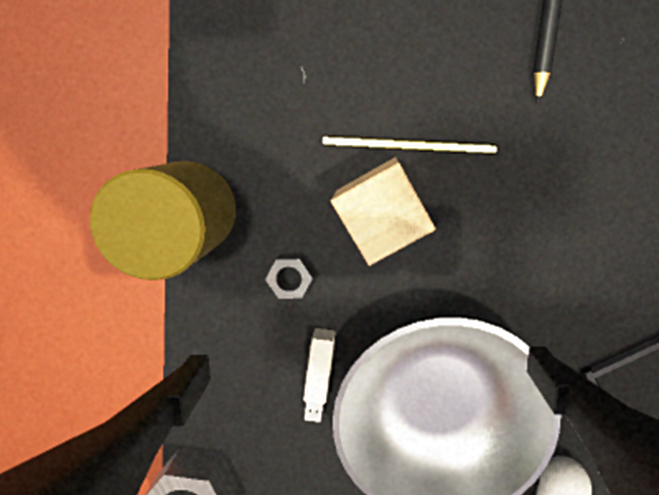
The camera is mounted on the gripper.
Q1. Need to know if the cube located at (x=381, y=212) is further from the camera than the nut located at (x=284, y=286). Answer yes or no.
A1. no

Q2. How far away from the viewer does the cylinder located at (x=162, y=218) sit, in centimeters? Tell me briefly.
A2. That's 17.7 centimeters.

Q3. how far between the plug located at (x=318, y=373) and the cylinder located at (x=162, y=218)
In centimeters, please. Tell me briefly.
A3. Approximately 10.4 centimeters.

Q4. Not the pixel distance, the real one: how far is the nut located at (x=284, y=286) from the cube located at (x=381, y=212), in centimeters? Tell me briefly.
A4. About 6.8 centimeters, straight-line.

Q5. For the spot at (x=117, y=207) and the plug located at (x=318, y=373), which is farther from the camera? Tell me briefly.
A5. My answer is the plug located at (x=318, y=373).

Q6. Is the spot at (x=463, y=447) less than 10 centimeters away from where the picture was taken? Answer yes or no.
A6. no

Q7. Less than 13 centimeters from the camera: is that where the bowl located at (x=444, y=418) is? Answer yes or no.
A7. no

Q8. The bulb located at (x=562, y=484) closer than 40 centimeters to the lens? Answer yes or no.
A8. yes

